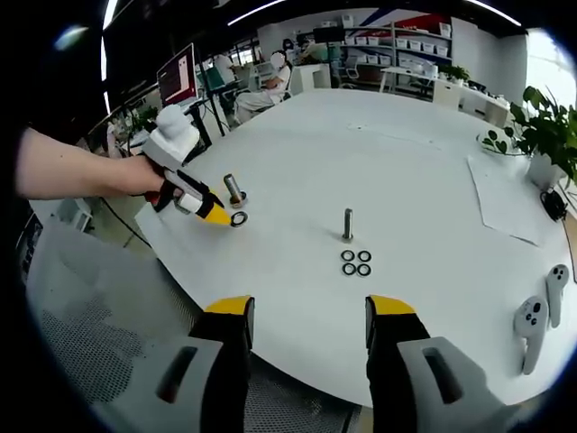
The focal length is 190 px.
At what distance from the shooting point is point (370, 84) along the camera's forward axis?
13.165 ft

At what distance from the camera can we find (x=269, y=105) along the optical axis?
2178 millimetres

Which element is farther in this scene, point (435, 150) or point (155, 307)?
point (435, 150)

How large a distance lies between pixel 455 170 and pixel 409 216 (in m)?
0.231

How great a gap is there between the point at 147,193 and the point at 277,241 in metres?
0.223

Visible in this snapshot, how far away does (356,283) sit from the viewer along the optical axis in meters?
0.228

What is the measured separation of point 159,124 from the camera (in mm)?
168

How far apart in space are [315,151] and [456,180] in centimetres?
35.6

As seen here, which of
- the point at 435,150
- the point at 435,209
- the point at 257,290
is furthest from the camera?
the point at 435,150

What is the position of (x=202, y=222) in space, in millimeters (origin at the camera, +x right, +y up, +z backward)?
(-203, -16, -353)

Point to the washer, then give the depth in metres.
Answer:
[238, 218], 0.340 metres

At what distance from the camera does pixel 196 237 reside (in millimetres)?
326

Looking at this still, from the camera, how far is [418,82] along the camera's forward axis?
2.962 m

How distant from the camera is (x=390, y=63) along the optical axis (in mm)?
3608

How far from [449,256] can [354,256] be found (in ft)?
0.504

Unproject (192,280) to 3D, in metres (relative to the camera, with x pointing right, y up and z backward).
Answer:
(-0.180, -0.108, -0.264)

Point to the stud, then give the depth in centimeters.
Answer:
(234, 190), 33.7 centimeters

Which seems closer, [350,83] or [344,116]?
[344,116]

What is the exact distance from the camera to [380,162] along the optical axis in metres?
0.390
